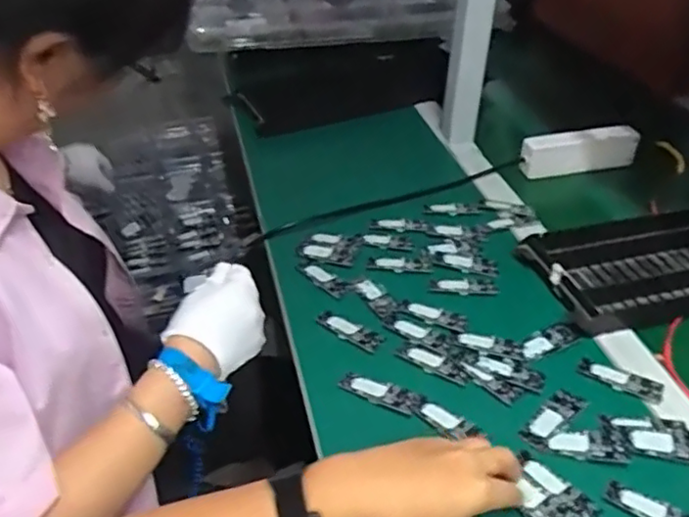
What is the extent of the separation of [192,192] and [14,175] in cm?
68.1

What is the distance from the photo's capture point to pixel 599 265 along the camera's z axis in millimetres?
740

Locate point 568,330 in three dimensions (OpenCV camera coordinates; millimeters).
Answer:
(229, 74, 644)

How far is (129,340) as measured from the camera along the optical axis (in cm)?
79.1

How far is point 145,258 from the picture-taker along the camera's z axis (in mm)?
1047

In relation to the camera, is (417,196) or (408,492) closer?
(408,492)

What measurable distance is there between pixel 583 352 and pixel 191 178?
90.1cm

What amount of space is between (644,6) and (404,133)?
487mm

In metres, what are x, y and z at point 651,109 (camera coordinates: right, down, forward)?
(0.554, -0.270, 1.139)

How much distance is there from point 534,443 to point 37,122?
47.2cm

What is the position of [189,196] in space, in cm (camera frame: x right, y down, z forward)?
(-30.5, -12.2, 121.5)

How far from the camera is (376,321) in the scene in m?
0.653

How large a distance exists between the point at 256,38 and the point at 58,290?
67.0 centimetres

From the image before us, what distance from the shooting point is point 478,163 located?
3.136 ft

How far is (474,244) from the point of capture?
0.763 metres

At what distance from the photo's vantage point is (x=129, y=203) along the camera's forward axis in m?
1.194

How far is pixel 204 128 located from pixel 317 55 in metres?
0.412

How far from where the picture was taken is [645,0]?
1.118 m

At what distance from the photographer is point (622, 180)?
977 millimetres

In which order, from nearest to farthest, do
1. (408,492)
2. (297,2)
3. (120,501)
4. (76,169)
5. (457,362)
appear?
1. (408,492)
2. (120,501)
3. (457,362)
4. (76,169)
5. (297,2)

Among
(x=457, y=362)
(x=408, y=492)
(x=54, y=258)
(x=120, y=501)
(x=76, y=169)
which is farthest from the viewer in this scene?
(x=76, y=169)

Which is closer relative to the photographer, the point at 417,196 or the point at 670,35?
the point at 417,196

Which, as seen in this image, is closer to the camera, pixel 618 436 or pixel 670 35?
pixel 618 436
